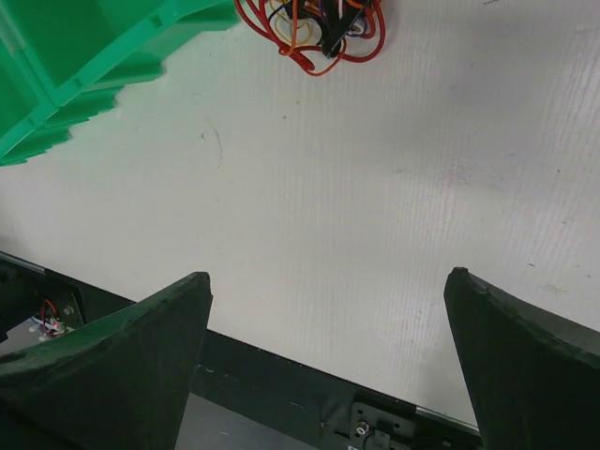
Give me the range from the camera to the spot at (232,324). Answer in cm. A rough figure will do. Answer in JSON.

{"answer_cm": 46}

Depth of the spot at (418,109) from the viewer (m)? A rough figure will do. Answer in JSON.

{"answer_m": 0.27}

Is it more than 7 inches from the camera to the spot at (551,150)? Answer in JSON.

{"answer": true}

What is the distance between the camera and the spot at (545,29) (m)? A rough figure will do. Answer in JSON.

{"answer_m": 0.22}

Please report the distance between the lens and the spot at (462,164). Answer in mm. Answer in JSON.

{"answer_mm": 269}

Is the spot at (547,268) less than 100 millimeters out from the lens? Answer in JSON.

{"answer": false}

